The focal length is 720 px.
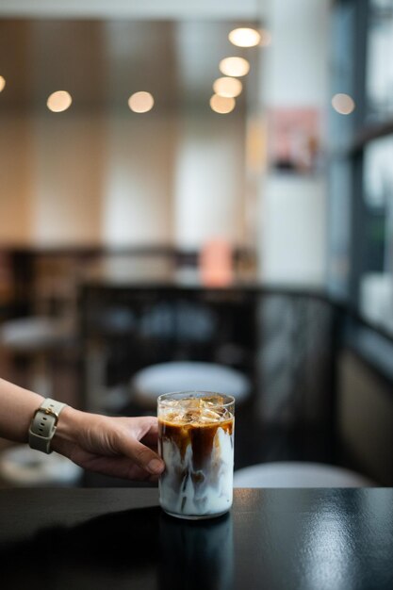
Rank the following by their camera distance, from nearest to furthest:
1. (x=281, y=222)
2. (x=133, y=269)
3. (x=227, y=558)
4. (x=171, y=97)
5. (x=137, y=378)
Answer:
(x=227, y=558)
(x=137, y=378)
(x=281, y=222)
(x=133, y=269)
(x=171, y=97)

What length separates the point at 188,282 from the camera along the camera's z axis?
12.7 ft

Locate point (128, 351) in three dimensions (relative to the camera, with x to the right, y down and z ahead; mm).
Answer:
(-371, 307, 3912)

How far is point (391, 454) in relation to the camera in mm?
2402

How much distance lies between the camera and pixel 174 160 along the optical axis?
9570 millimetres

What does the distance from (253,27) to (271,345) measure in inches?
77.6

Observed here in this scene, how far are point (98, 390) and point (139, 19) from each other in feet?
7.38

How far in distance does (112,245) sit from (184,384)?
7.07 metres

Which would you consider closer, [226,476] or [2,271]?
[226,476]

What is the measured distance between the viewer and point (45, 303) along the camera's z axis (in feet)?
30.6

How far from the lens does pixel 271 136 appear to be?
4.05 meters

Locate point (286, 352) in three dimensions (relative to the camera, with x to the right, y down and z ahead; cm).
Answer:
(49, 31, 387)

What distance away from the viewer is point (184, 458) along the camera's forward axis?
2.87 ft

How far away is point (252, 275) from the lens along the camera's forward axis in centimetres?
425

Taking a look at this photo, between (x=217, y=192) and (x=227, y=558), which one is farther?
(x=217, y=192)

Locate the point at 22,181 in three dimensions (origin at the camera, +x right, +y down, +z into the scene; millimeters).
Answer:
(-2327, -1516, 9547)

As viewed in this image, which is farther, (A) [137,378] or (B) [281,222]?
(B) [281,222]

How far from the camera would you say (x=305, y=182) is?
13.3 ft

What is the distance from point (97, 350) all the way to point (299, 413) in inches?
45.9

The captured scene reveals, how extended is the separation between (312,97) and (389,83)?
1114 millimetres

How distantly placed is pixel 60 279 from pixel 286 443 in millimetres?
6113

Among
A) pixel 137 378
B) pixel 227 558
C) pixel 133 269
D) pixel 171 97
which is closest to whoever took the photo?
pixel 227 558

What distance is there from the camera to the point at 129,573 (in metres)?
0.75
